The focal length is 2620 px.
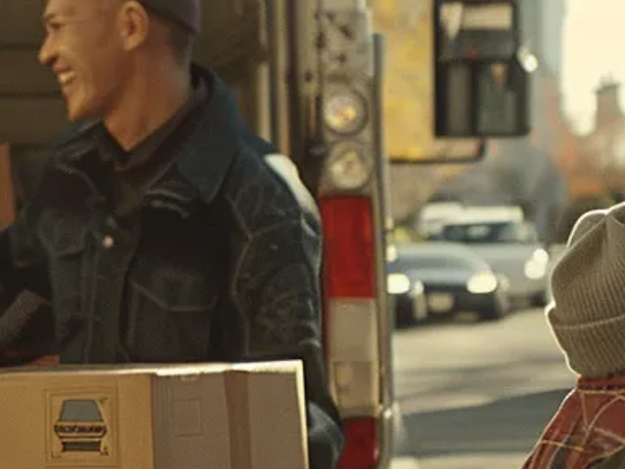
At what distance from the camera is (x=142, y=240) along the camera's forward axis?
152 inches

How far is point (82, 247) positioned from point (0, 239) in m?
0.40

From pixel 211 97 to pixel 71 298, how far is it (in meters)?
0.38

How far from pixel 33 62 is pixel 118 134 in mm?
3282

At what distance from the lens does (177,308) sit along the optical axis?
384 centimetres

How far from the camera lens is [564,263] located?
2712 mm

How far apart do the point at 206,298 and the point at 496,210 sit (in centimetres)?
3625

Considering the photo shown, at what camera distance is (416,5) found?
2729 centimetres

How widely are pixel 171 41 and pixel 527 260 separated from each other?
105 feet

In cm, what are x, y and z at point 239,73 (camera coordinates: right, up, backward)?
(-17, 37, -605)

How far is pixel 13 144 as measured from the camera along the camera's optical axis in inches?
280

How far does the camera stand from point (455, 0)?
220 inches

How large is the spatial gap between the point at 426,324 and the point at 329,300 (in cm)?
2833

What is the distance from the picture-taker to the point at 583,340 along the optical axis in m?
2.66

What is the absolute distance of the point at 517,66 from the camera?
5.64m

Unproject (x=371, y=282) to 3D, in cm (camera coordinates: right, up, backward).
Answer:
(11, -9, -493)

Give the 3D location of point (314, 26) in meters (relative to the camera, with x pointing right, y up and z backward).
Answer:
(0.00, 0.40, -5.01)

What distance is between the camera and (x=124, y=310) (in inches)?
153
